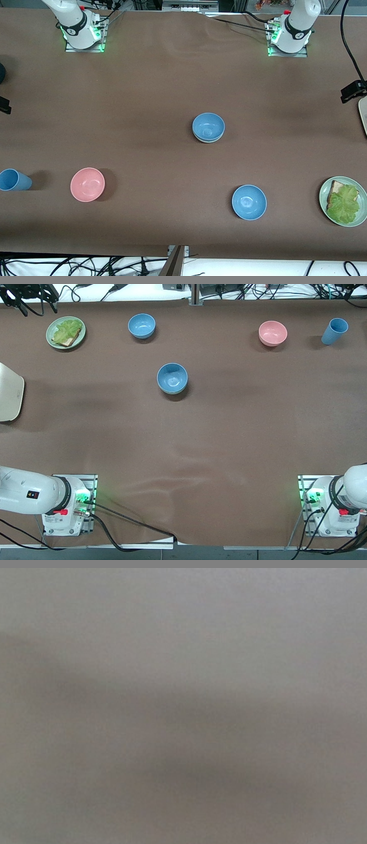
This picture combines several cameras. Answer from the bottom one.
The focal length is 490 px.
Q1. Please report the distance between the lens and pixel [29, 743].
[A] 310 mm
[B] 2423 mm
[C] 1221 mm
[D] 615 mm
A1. D

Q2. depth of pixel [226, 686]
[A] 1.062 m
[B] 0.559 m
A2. B

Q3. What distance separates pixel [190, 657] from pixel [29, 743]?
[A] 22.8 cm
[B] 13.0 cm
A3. A

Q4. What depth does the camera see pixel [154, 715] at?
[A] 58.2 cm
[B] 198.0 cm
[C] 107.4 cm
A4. A

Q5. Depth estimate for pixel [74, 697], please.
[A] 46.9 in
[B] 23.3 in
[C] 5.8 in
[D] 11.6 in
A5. B

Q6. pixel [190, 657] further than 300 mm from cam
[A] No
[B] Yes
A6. B

